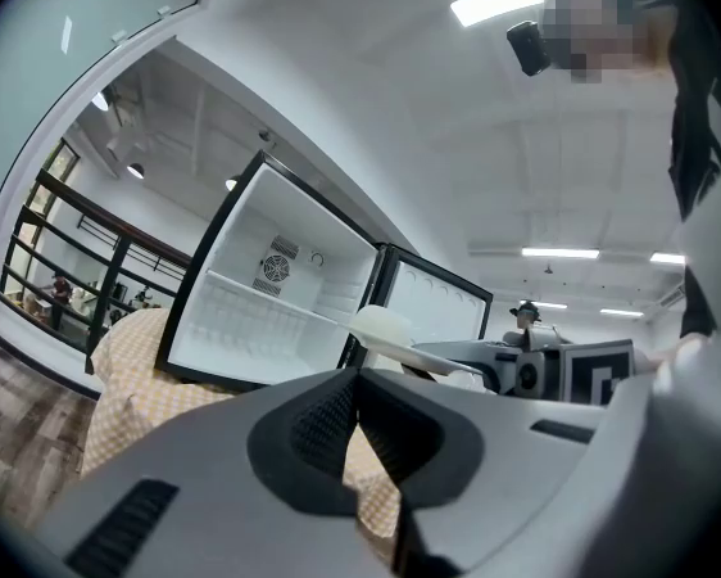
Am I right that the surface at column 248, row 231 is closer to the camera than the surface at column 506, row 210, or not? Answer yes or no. yes
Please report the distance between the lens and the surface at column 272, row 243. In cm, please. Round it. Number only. 55
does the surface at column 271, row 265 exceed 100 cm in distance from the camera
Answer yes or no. no
